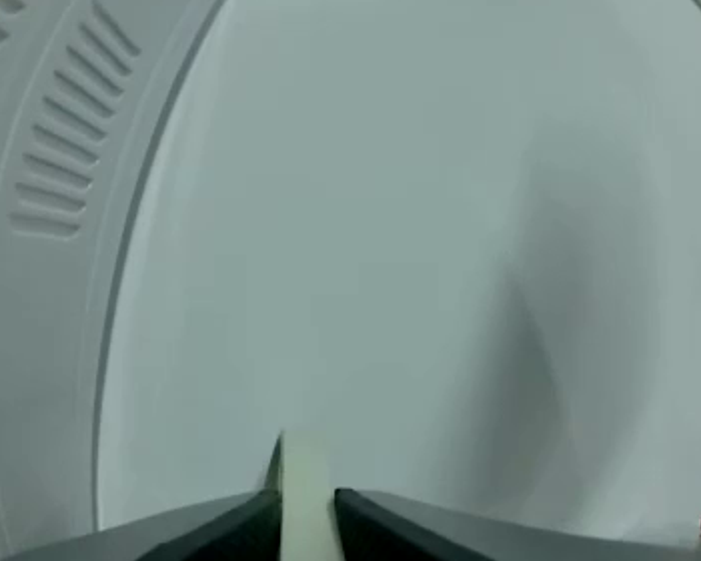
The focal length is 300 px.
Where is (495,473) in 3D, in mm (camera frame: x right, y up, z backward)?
(142, -171, -233)

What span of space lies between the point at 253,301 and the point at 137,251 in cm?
9.3

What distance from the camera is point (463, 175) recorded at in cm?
22.2

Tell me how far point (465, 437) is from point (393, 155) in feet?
0.746

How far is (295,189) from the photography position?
204mm

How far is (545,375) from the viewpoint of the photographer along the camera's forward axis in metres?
0.237

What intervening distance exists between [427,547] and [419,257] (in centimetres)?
18.4

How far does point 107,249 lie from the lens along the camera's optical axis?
17.1cm

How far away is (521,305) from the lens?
23.1 cm

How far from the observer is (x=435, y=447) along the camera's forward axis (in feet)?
0.730

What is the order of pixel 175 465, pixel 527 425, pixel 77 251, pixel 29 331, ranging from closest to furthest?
1. pixel 29 331
2. pixel 77 251
3. pixel 175 465
4. pixel 527 425

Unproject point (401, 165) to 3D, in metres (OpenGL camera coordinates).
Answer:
(0.036, 0.081, -0.215)

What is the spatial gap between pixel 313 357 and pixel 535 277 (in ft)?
0.614

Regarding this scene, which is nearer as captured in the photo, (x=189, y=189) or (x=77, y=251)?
(x=77, y=251)

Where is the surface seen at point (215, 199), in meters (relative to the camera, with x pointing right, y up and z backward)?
(-0.090, 0.058, -0.196)

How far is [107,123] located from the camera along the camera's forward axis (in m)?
0.140

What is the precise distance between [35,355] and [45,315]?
0.082 feet

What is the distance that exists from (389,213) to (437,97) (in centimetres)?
10.0

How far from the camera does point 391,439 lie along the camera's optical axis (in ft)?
0.711

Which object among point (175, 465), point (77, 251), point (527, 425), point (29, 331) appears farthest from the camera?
point (527, 425)

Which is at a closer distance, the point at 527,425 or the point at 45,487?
the point at 45,487

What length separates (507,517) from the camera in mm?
237

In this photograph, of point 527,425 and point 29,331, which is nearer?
point 29,331
